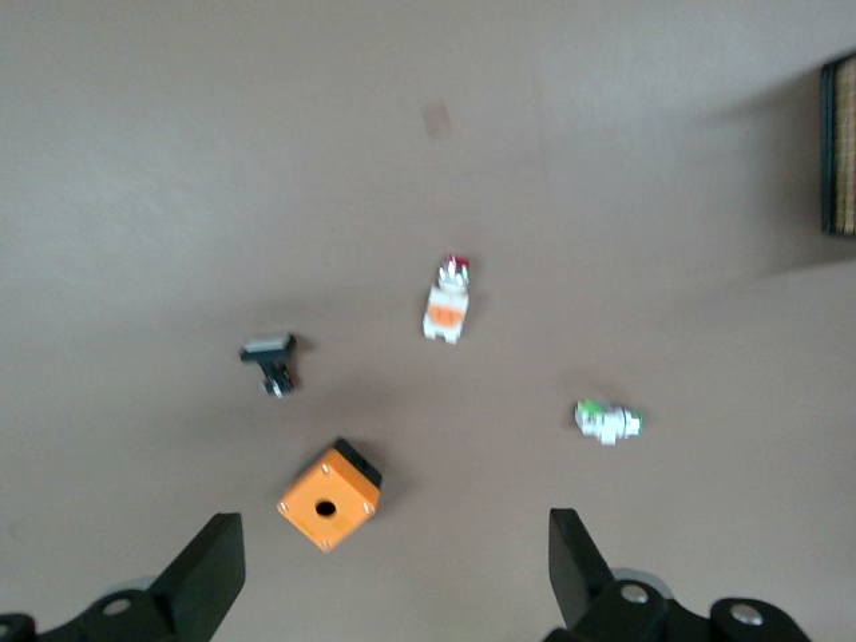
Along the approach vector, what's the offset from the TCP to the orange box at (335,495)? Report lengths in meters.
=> about 0.35 meters
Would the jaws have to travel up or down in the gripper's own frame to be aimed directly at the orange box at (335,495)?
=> down
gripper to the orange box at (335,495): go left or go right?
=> left
